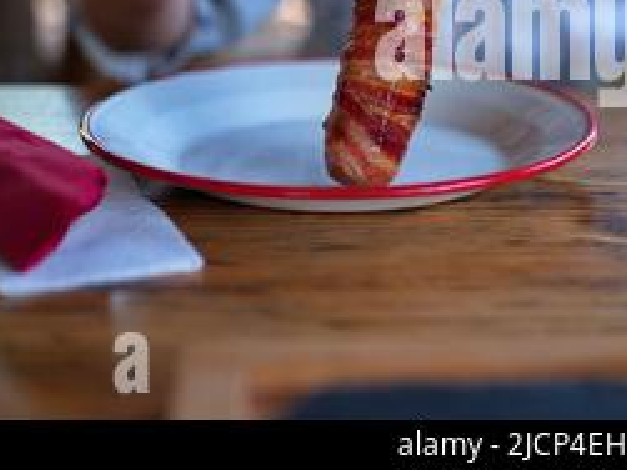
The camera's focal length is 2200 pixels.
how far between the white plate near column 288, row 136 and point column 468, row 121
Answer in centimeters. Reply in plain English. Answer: The segment joining the white plate near column 288, row 136 and point column 468, row 121 has a length of 9.2 centimeters.
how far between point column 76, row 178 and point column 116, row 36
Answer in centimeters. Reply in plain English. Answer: The segment joining point column 76, row 178 and point column 116, row 36 has a length of 53.9 centimeters.
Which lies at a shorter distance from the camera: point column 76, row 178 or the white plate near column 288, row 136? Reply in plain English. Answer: Looking at point column 76, row 178 and the white plate near column 288, row 136, the camera sits closer to point column 76, row 178.
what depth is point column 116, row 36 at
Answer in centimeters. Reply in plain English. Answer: Point column 116, row 36 sits 144.9 centimeters from the camera.
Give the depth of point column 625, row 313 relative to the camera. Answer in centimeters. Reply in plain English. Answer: The estimated depth of point column 625, row 313 from the camera is 85.4 centimeters.
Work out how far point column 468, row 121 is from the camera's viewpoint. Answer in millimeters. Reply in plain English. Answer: In this image, the depth of point column 468, row 121 is roughly 1104 millimeters.
